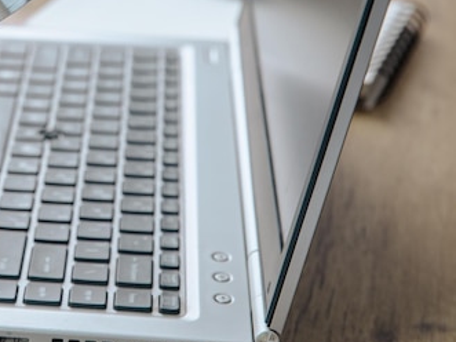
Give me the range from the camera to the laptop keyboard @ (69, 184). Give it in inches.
It's roughly 41.1 in from the lens.
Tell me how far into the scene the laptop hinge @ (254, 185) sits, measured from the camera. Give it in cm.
I'd estimate 103.5 cm.
